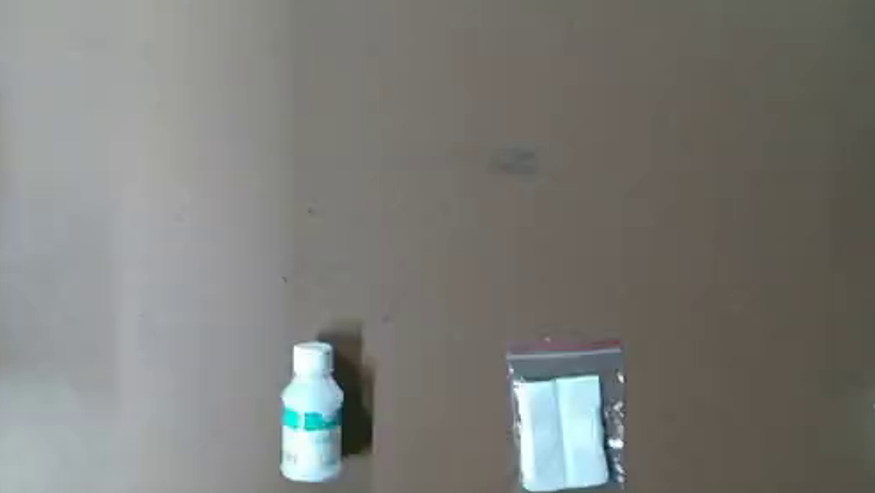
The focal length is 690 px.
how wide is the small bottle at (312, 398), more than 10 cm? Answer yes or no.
No
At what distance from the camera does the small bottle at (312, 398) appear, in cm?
50.7 cm
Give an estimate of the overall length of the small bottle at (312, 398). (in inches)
4.0 in
